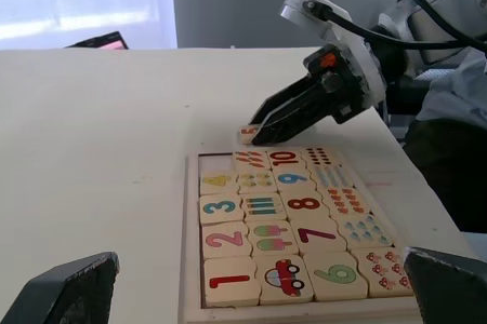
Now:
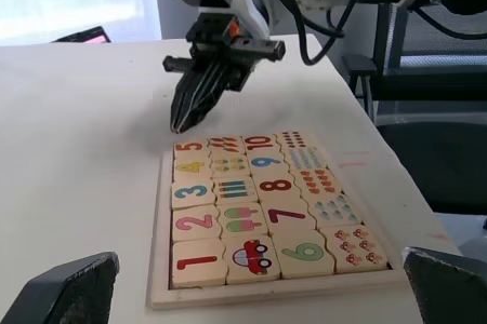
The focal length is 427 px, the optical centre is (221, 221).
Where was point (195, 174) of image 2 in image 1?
[222, 188]
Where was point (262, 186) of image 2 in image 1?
[290, 203]
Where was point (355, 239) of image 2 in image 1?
[387, 262]
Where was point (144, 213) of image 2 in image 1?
[172, 227]
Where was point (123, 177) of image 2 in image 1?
[150, 189]
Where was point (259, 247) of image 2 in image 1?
[291, 268]
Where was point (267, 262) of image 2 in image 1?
[300, 284]
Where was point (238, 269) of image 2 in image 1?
[271, 289]
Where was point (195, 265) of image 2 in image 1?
[227, 283]
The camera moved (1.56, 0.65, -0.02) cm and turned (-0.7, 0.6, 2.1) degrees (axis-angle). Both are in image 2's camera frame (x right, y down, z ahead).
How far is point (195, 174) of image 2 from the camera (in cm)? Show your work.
Match in image 1: (222, 188)
Lens distortion: small
Corrected for the turn = (222, 188) rotated by (0.7, -0.6, -2.1) degrees = (216, 183)
Parallax in x = 216 - 195 = 21 px
Pixels from centre = 216 - 221 = -5 px
Depth = (focal length * move right - pixels from centre * move ahead) / parallax = (427 * 1.56 - (-5) * (-0.02)) / 21 = (666.12 - 0.1) / 21 = 666.02 / 21 = 31.7 cm
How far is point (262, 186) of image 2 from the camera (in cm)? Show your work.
Match in image 1: (290, 203)
Lens distortion: small
Corrected for the turn = (290, 203) rotated by (0.7, -0.6, -2.1) degrees = (285, 195)
Parallax in x = 285 - 262 = 23 px
Pixels from centre = 285 - 221 = 64 px
Depth = (focal length * move right - pixels from centre * move ahead) / parallax = (427 * 1.56 - 64 * (-0.02)) / 23 = (666.12 - (-1.28)) / 23 = 667.4 / 23 = 29.0 cm
